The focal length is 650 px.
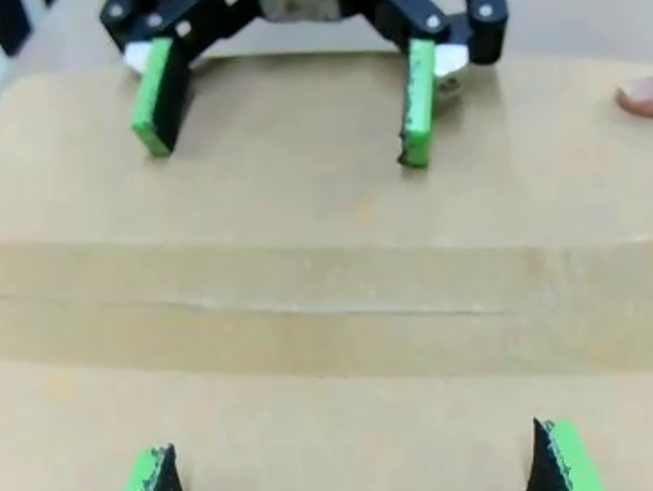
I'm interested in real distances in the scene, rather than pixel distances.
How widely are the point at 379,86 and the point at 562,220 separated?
0.296 feet

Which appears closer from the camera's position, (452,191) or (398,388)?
(398,388)

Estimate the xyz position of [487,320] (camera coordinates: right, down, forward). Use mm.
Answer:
(45, 21, 177)

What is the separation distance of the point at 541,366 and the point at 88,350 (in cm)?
12.8

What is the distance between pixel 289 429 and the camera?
15.9 centimetres

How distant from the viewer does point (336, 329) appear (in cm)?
17.8

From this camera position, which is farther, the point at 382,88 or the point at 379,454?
the point at 382,88

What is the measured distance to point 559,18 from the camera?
1.528 ft

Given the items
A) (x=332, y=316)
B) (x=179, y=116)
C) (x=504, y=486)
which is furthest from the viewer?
(x=179, y=116)

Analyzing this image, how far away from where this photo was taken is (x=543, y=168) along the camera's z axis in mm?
214

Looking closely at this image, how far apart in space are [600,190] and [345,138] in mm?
90

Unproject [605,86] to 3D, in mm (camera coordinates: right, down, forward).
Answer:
(112, -66, 243)

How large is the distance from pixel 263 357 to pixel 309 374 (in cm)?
1.4

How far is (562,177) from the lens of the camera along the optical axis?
211mm

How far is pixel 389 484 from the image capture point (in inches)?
5.79

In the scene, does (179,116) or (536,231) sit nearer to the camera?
(536,231)

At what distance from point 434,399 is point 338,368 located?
0.027m

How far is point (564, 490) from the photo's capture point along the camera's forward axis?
0.108m

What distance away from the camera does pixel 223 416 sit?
0.162m

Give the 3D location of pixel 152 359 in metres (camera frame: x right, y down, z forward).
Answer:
(-0.049, 0.031, 0.175)

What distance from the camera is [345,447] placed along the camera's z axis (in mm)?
154

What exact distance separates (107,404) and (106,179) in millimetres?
90

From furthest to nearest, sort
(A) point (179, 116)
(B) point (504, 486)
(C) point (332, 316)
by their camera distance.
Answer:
1. (A) point (179, 116)
2. (C) point (332, 316)
3. (B) point (504, 486)
